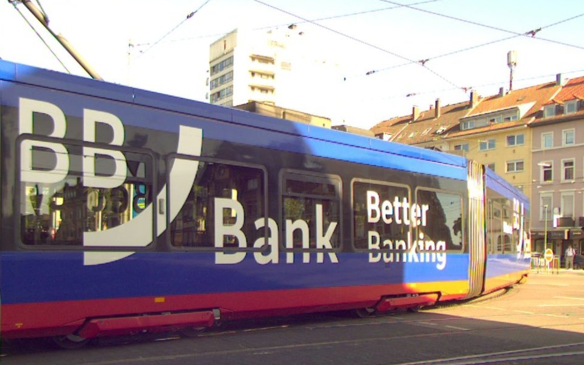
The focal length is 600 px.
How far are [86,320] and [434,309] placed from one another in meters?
7.75

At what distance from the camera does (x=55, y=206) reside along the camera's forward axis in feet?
22.1

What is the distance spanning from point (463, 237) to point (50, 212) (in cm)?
965

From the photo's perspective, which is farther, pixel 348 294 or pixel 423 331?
pixel 348 294

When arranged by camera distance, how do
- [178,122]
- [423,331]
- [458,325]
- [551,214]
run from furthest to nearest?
1. [551,214]
2. [458,325]
3. [423,331]
4. [178,122]

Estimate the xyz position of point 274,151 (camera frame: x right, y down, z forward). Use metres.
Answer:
(-0.29, -0.45, 9.27)

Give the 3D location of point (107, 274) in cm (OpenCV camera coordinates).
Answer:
(-227, 108, 715)

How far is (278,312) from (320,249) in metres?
1.73

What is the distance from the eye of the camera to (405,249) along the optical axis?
39.2 ft

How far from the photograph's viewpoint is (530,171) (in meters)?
66.4

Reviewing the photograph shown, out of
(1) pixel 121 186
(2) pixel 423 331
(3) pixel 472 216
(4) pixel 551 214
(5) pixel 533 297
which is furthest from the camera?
(4) pixel 551 214

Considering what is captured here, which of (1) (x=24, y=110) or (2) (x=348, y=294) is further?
(2) (x=348, y=294)

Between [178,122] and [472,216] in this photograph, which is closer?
[178,122]

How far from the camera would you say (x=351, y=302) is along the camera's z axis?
10848 mm

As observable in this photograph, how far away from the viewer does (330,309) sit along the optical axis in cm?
1194

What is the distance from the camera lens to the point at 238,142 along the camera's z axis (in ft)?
29.3

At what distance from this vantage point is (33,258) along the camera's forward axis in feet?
21.3

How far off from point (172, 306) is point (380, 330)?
333 centimetres

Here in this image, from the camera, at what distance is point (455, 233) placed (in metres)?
14.0

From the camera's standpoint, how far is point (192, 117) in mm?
8362

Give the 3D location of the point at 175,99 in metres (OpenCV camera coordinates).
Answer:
(-1.60, -1.08, 8.16)

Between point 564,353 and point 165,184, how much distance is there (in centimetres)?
553

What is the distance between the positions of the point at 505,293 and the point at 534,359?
9.83 m
